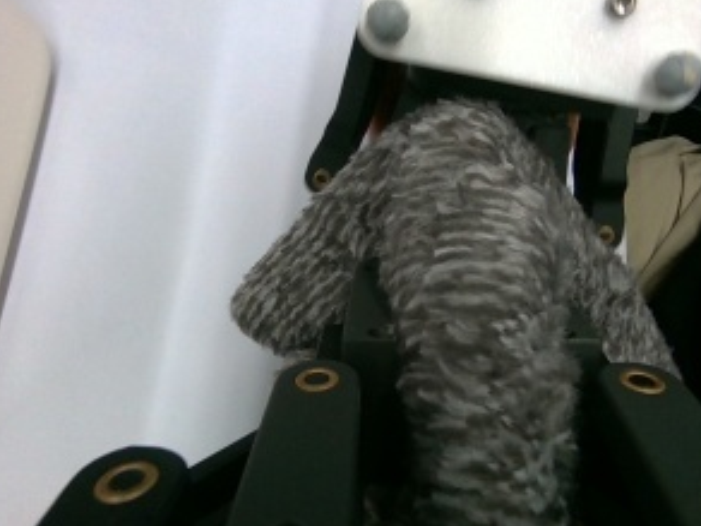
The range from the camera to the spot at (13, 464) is 26.0 centimeters.
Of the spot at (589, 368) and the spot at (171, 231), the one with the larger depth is the spot at (171, 231).
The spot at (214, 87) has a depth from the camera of 30.3 centimeters.
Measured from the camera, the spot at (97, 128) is 30.2 centimeters away.
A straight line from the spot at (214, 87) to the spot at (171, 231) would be 8.7 centimeters long.
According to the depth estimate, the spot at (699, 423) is 5.9 centimeters from the camera.
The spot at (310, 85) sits 29.8 centimeters from the camera.
